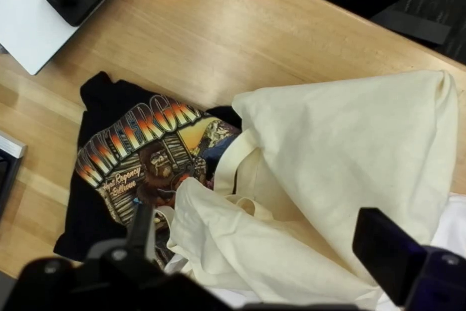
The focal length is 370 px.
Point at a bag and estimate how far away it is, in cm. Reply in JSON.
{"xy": [343, 147], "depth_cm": 32.0}
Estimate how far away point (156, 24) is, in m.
0.481
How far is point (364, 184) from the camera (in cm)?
30.7
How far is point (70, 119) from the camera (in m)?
0.537
